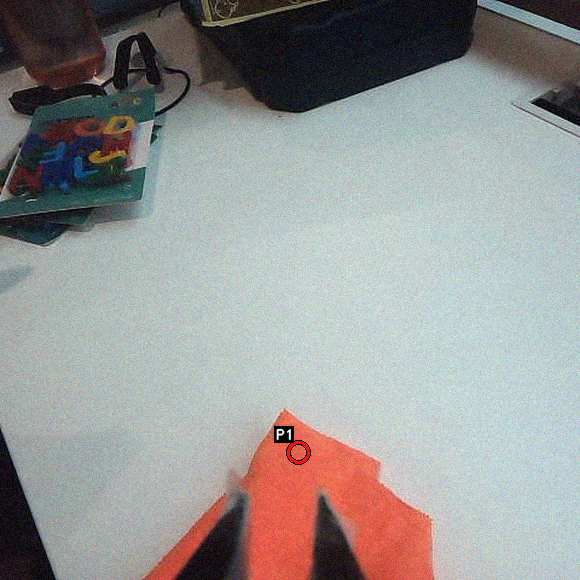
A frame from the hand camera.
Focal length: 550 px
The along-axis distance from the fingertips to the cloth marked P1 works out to 155 mm.
